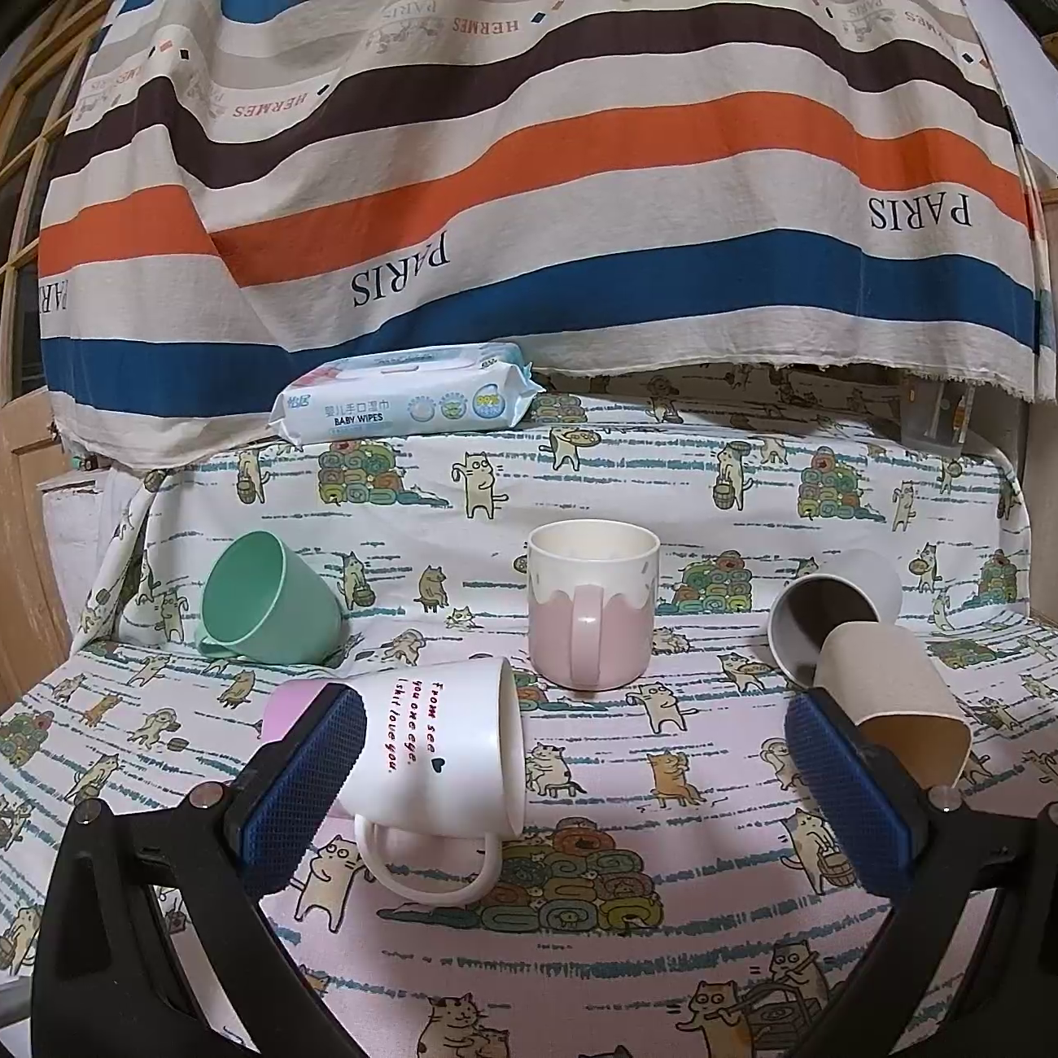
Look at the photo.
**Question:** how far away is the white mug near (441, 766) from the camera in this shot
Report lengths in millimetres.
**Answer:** Approximately 162 millimetres

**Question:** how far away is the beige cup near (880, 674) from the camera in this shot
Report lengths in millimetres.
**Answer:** Approximately 199 millimetres

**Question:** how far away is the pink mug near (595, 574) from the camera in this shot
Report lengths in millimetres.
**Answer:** Approximately 278 millimetres

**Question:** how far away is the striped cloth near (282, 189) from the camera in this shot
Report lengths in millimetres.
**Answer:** Approximately 299 millimetres

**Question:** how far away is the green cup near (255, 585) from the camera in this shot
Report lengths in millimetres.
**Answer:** Approximately 335 millimetres

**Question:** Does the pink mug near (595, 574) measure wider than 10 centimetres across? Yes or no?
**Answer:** No

